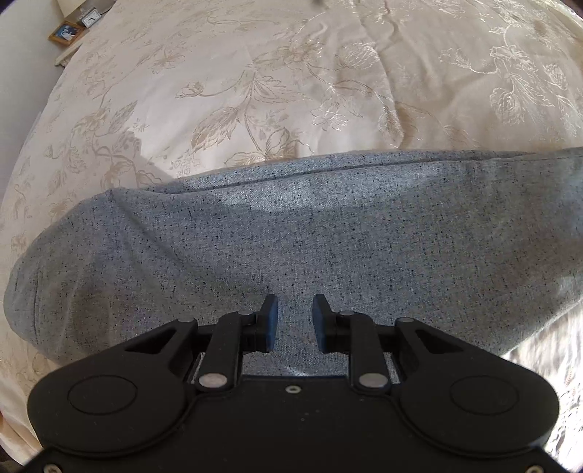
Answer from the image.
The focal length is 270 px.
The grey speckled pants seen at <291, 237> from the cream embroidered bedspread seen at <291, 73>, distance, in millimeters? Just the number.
209
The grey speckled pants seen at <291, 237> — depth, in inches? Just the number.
8.3
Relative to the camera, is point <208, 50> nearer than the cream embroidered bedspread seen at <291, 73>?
No.
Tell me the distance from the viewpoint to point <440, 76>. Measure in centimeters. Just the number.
24.9
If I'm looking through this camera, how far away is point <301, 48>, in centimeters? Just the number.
29.4
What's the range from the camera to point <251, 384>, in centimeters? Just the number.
6.1
